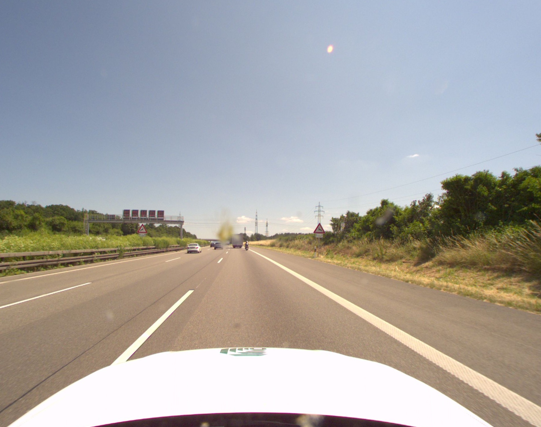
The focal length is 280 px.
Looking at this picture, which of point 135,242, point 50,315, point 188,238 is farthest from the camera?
point 188,238

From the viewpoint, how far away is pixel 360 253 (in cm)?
2291

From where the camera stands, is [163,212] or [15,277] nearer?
[15,277]

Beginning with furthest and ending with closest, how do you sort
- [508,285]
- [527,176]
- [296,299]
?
[527,176] → [508,285] → [296,299]

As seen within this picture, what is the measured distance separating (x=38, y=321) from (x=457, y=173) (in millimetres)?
19167

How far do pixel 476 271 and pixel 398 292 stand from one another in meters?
5.40

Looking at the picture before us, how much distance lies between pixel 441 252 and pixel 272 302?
426 inches

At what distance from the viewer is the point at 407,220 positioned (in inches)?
861

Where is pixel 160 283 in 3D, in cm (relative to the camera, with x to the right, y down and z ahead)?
(-415, 258, 1012)

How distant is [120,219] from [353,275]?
2328 inches

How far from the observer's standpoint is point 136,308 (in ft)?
20.1

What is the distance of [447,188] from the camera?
1788 cm

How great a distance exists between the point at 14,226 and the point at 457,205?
57.8 metres

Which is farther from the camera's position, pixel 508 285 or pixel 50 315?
pixel 508 285

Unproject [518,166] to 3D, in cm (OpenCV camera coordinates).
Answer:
(1129, -203, 1477)

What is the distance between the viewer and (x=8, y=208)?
4142 cm

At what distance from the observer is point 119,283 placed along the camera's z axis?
10.1m

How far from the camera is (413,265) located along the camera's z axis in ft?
51.2

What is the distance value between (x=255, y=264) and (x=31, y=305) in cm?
1309

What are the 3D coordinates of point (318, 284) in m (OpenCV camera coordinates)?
(1.61, 2.44, 9.95)

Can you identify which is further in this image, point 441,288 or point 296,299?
point 441,288

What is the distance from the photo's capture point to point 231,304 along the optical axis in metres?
6.52

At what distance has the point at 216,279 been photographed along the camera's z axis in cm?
1118
